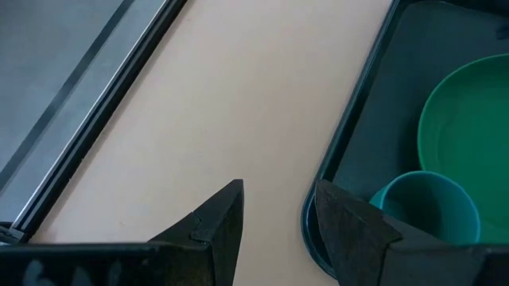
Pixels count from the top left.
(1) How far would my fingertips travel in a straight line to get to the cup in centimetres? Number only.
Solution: 24.2
